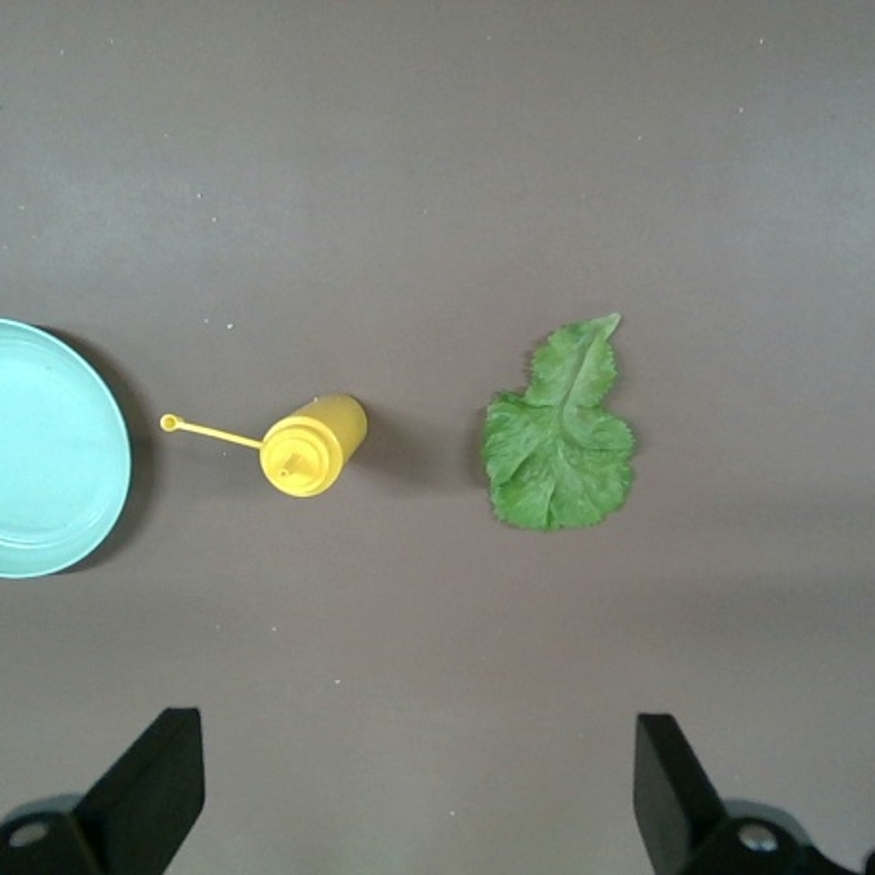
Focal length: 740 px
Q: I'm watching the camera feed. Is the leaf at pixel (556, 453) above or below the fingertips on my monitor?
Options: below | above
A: above
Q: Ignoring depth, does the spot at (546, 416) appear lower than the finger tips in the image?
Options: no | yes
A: no
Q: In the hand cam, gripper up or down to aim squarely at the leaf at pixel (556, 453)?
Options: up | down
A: up
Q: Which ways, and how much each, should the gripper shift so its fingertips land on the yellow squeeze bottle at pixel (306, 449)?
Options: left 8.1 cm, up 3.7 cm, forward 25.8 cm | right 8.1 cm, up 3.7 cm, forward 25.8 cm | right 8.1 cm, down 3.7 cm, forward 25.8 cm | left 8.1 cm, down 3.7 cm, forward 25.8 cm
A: left 8.1 cm, up 3.7 cm, forward 25.8 cm
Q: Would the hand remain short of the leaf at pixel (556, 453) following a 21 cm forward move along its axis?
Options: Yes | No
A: Yes
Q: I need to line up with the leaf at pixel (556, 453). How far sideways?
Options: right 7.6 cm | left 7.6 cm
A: right 7.6 cm
